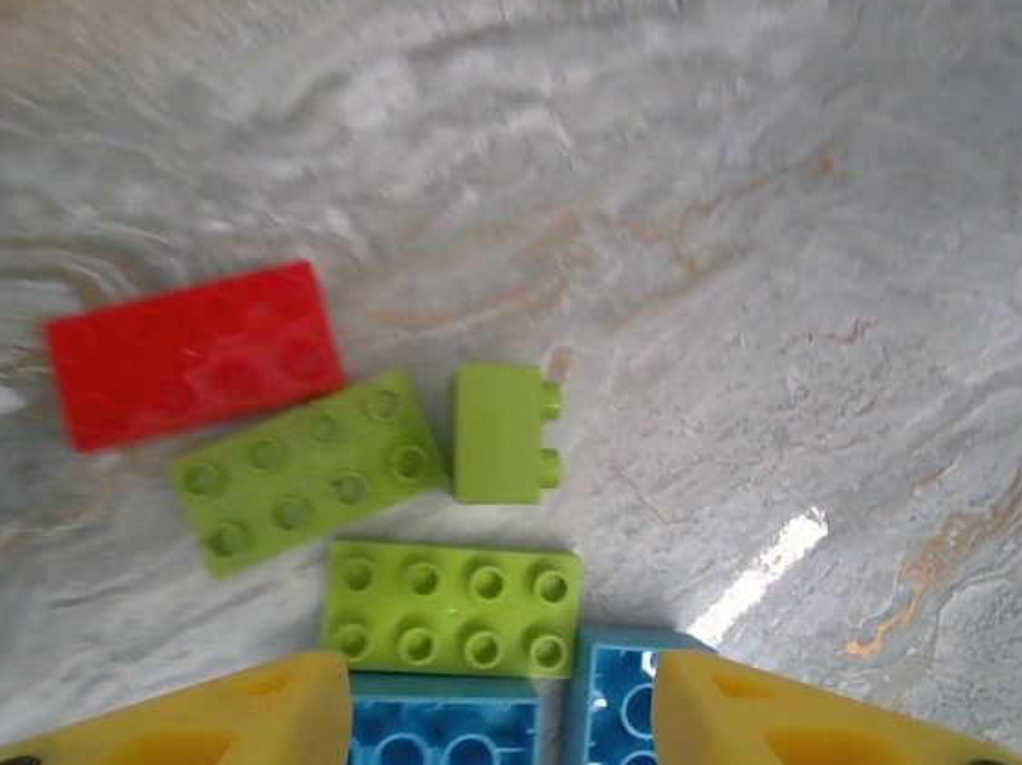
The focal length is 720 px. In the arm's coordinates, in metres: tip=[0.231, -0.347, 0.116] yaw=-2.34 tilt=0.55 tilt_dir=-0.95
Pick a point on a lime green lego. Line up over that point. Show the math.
Lime green lego: pixel (504, 401)
Where the gripper would land: (463, 594)
Offset right in the picture ≈ 0.009 m
Offset up in the picture ≈ 0.046 m
Picture right, in the arm's axes = (cos(yaw), sin(yaw)) = (cos(-2.34), sin(-2.34)) = (-0.696, -0.718)
Picture up, in the arm's axes = (-sin(yaw), cos(yaw)) = (0.718, -0.696)
Move = offset right × picture right + offset up × picture up = 0.009 × (-0.696, -0.718) + 0.046 × (0.718, -0.696) = (0.027, -0.038) m
Goal = tip + move = (0.231, -0.347) + (0.027, -0.038) = (0.258, -0.385) m
Length of the move = √(0.027² + (-0.038)²) = 0.047 m
Lined up before moving (within 0.02 m)? 0.047 ≥ 0.02, so no
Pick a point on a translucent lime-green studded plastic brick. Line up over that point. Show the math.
Translucent lime-green studded plastic brick: pixel (411, 606)
Where the gripper would land: (463, 594)
Offset right in the picture ≈ -0.013 m
Offset up in the picture ≈ -0.003 m
Picture right, in the arm's axes = (cos(yaw), sin(yaw)) = (cos(-2.34), sin(-2.34)) = (-0.696, -0.718)
Picture up, in the arm's axes = (-sin(yaw), cos(yaw)) = (0.718, -0.696)
Move = offset right × picture right + offset up × picture up = -0.013 × (-0.696, -0.718) + (-0.003) × (0.718, -0.696) = (0.007, 0.011) m
Goal = tip + move = (0.231, -0.347) + (0.007, 0.011) = (0.238, -0.336) m
Length of the move = √(0.007² + 0.011²) = 0.013 m
Lined up before moving (within 0.02 m)? 0.013 < 0.02, so yes
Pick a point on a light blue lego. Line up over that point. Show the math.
Light blue lego: pixel (442, 753)
Where the gripper would land: (463, 594)
Offset right in the picture ≈ -0.005 m
Offset up in the picture ≈ -0.035 m
Picture right, in the arm's axes = (cos(yaw), sin(yaw)) = (cos(-2.34), sin(-2.34)) = (-0.696, -0.718)
Picture up, in the arm's axes = (-sin(yaw), cos(yaw)) = (0.718, -0.696)
Move = offset right × picture right + offset up × picture up = -0.005 × (-0.696, -0.718) + (-0.035) × (0.718, -0.696) = (-0.022, 0.028) m
Goal = tip + move = (0.231, -0.347) + (-0.022, 0.028) = (0.209, -0.319) m
Length of the move = √((-0.022)² + 0.028²) = 0.036 m
Lined up before moving (within 0.02 m)? 0.036 ≥ 0.02, so no
